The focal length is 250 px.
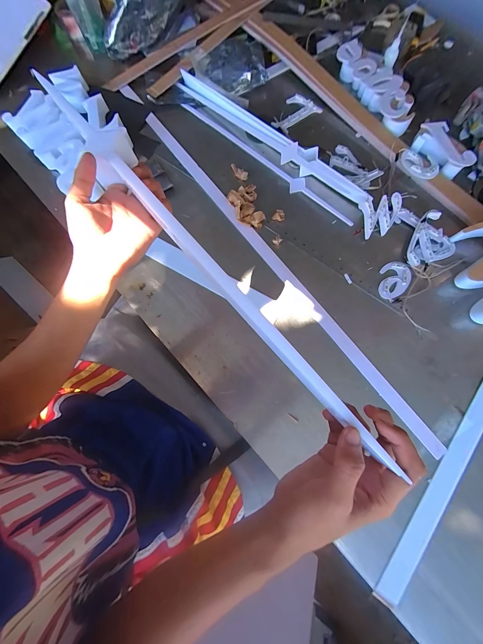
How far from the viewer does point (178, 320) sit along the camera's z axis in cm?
56.2

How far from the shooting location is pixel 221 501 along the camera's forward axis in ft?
1.43

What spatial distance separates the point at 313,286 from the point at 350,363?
18.7cm

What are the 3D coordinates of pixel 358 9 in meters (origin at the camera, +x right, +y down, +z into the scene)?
(0.358, -0.960, 0.779)

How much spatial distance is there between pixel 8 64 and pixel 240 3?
2.287ft

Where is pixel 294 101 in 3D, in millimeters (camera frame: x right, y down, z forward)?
(144, -601, 691)

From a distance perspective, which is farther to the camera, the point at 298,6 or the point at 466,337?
the point at 298,6

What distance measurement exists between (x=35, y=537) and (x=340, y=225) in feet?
2.30

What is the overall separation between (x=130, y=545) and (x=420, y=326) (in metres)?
0.62

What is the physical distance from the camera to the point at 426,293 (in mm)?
556

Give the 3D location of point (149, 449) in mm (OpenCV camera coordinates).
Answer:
(-145, 201, 398)

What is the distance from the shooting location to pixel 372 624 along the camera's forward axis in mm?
1093

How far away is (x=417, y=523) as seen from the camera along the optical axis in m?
0.46

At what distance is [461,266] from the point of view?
0.57m

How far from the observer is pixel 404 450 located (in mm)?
194

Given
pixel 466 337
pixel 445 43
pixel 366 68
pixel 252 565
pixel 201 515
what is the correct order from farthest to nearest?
pixel 445 43, pixel 366 68, pixel 466 337, pixel 201 515, pixel 252 565

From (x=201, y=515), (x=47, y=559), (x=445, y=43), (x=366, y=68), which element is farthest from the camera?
(x=445, y=43)

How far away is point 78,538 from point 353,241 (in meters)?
0.67

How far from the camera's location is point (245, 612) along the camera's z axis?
3.227 ft

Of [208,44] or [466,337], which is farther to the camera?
[208,44]

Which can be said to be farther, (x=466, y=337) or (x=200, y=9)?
(x=200, y=9)

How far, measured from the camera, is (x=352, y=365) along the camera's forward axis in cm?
50.7

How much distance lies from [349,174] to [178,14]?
0.76m
